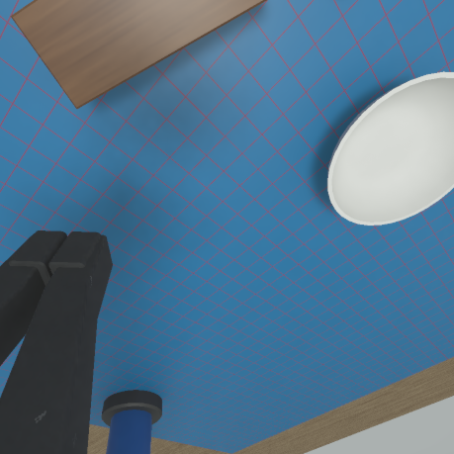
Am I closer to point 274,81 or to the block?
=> The block
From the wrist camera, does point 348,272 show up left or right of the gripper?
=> Right
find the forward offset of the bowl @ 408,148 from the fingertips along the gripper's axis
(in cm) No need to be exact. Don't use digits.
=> Fourteen centimetres
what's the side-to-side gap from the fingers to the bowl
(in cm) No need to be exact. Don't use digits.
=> Twenty centimetres right
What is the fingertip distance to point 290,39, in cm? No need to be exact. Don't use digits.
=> Seventeen centimetres
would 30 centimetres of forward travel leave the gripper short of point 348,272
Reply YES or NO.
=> NO
